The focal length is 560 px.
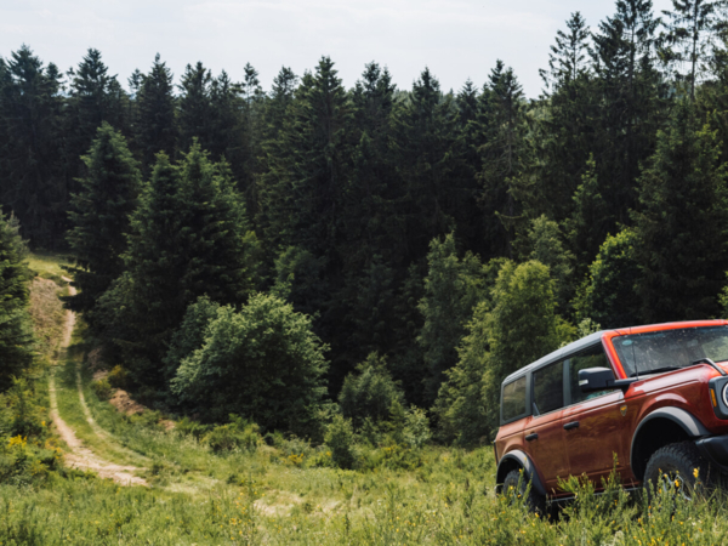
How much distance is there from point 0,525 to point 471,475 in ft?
40.5

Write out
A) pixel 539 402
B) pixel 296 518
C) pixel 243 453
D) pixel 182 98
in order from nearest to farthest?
pixel 539 402
pixel 296 518
pixel 243 453
pixel 182 98

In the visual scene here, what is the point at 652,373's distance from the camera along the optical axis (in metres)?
5.55

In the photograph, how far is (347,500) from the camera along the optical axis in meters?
14.5

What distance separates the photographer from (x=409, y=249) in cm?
5237

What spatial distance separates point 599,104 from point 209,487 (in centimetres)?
3862

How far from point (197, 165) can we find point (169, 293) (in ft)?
33.0

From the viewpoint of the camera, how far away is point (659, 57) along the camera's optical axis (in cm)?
4061

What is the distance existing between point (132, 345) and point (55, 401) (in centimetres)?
626

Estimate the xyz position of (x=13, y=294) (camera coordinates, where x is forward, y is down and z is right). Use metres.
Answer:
(41.29, 1.50, -24.69)

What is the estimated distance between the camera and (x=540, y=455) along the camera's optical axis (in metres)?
6.62

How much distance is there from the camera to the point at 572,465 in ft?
19.6

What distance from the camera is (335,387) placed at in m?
47.3

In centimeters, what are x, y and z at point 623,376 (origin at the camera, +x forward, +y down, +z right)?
(548, 103, 258)

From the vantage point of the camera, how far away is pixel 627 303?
109 feet

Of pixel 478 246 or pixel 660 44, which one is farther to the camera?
pixel 478 246

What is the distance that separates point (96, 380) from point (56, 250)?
42.3 m

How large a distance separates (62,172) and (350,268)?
47543mm

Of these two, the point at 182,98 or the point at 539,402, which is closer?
the point at 539,402

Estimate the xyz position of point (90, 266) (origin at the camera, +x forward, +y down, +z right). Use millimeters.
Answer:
(48640, -564, -22886)

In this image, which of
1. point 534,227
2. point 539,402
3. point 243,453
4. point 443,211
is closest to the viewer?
point 539,402

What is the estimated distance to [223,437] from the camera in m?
24.0

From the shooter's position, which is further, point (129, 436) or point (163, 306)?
point (163, 306)
